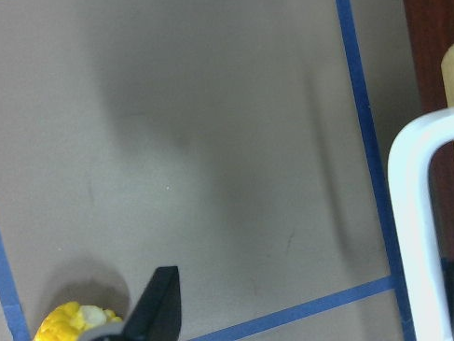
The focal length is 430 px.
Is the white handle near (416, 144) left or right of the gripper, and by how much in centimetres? Right: 3.0 centimeters
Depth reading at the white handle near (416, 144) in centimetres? 13.0 centimeters
